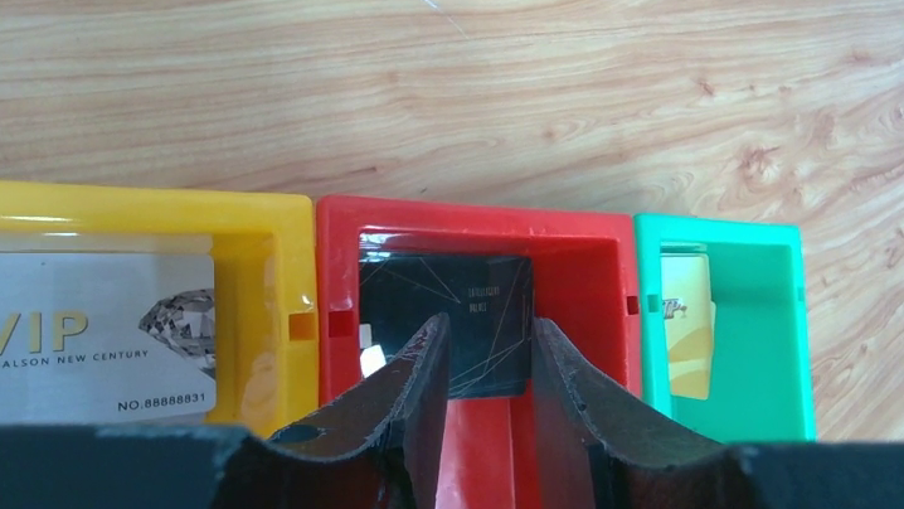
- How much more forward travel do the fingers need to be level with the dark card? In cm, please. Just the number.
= 4.4
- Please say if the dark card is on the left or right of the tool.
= left
